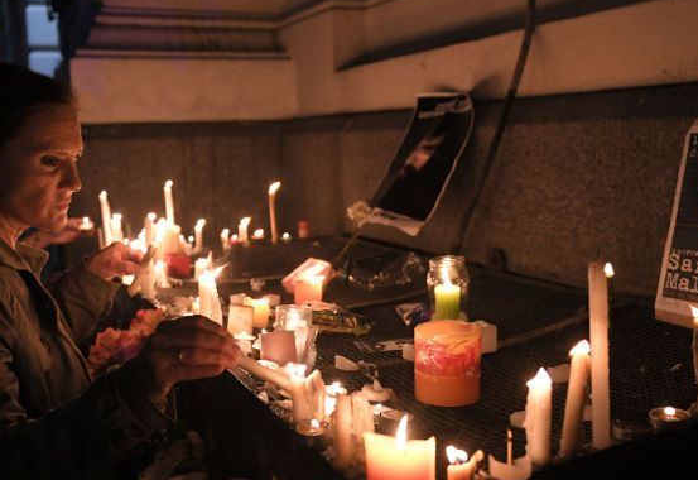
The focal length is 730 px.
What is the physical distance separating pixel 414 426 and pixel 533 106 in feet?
7.92

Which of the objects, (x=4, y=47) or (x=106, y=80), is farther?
(x=4, y=47)

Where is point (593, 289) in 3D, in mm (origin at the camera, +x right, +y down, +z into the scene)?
(601, 123, 1795)

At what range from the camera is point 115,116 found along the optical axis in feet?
20.8

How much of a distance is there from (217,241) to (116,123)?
4.38 feet

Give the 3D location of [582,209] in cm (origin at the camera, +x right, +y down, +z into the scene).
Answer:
(120, -16, 378)

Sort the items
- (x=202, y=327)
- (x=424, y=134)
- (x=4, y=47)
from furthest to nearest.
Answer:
(x=4, y=47), (x=424, y=134), (x=202, y=327)

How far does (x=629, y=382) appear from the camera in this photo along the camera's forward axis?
2.47 meters

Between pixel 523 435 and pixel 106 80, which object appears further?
pixel 106 80

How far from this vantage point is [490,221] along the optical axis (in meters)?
4.40

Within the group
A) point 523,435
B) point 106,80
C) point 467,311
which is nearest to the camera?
point 523,435

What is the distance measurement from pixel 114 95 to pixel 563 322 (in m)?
4.59

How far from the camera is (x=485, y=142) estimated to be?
4.33 metres

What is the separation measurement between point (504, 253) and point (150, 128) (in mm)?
3586

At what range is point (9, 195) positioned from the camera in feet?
7.41

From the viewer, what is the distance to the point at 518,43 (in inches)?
161

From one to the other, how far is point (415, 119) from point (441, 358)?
2807 millimetres

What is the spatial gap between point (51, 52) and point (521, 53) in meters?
12.2

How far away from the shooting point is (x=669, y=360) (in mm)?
2654

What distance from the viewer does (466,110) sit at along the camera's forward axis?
14.5 ft

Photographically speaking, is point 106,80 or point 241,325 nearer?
point 241,325

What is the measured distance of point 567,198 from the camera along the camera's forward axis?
3.87 metres

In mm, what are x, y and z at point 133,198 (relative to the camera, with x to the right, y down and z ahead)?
(-1903, -361, 6464)
